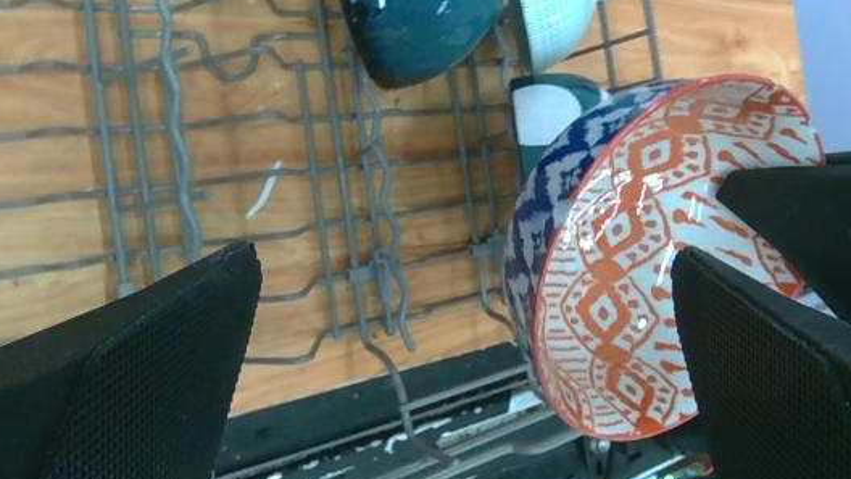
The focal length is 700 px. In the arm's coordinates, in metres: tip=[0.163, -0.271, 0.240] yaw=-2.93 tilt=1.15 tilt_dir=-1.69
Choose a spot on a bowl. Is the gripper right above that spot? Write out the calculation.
Bowl: at (619, 204)
Going straight down, the gripper lands at: (183, 275)
Offset right in the image ≈ 0.101 m
Offset up in the image ≈ 0.025 m
Image right, in the arm's axes = (cos(yaw), sin(yaw)) = (cos(-2.93), sin(-2.93)) = (-0.978, -0.210)
Image up, in the arm's axes = (-sin(yaw), cos(yaw)) = (0.210, -0.978)
Move = offset right × image right + offset up × image up = 0.101 × (-0.978, -0.210) + 0.025 × (0.210, -0.978) = (-0.094, -0.046) m
Goal = tip + move = (0.163, -0.271) + (-0.094, -0.046) = (0.069, -0.317) m
Distance to move = √((-0.094)² + (-0.046)²) = 0.105 m
Lined up (within 0.02 m)? 0.105 ≥ 0.02, so no
